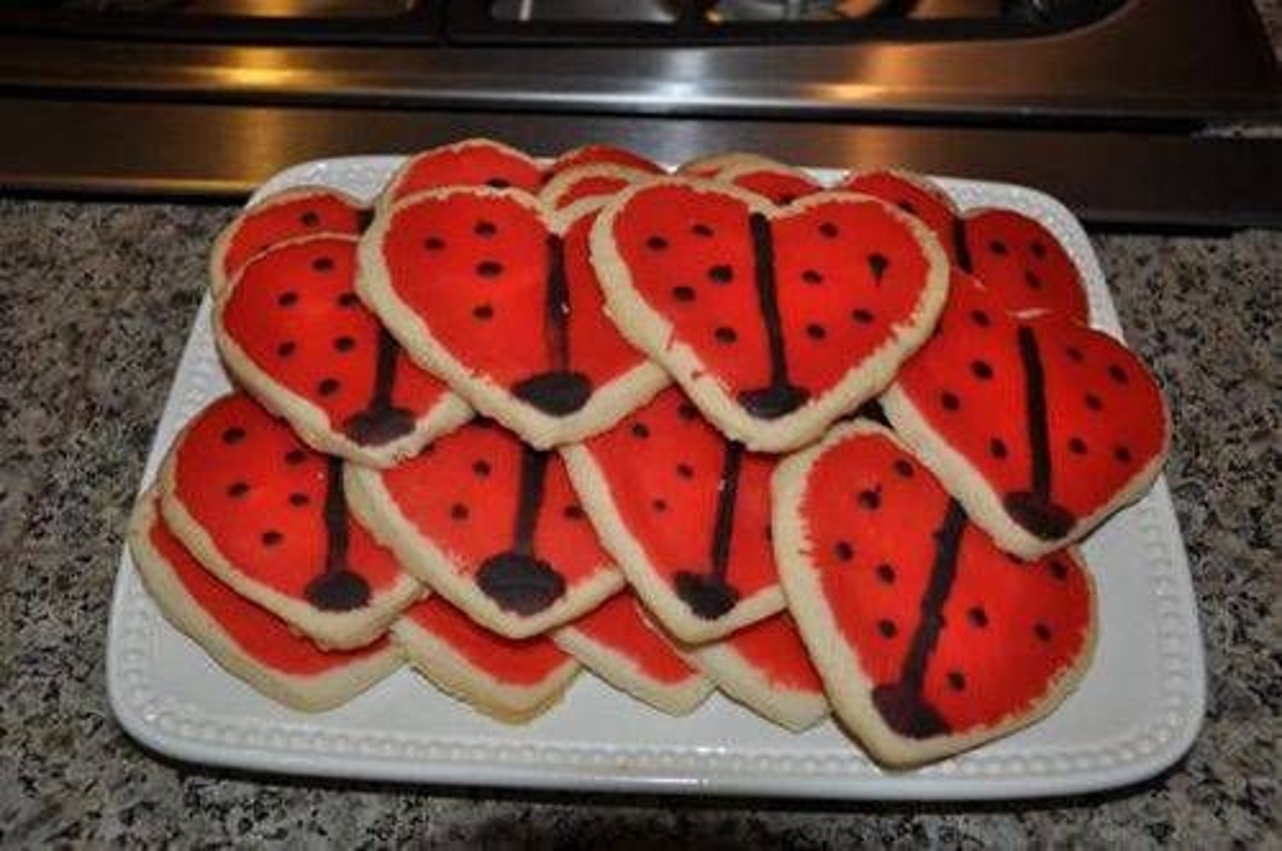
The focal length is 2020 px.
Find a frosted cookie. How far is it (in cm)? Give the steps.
Position in the image: (767, 298)
Opposite edges: (593, 262), (929, 331)
Size in pixels = √((929 - 593)² + (331 - 262)²) = 343 px
Physical size ≈ 10.0 cm
Distance from the camera = focal length × physical size / size in pixels = 2020 × 10.0 / 343 = 58.9 cm
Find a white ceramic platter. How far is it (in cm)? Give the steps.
Position in the image: (724, 734)
Opposite edges: (108, 665), (1201, 665)
Size in pixels = 1201 - 108 = 1093 px
Physical size ≈ 31.7 cm
Distance from the camera = focal length × physical size / size in pixels = 2020 × 31.7 / 1093 = 58.6 cm
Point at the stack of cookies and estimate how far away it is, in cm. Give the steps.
Position in the image: (655, 449)
Opposite edges: (185, 434), (1162, 457)
Size in pixels = √((1162 - 185)² + (457 - 434)²) = 977 px
Physical size ≈ 28.4 cm
Distance from the camera = focal length × physical size / size in pixels = 2020 × 28.4 / 977 = 58.7 cm
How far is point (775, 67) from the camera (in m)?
0.77
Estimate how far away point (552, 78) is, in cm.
76.8
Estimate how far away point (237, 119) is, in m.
0.77
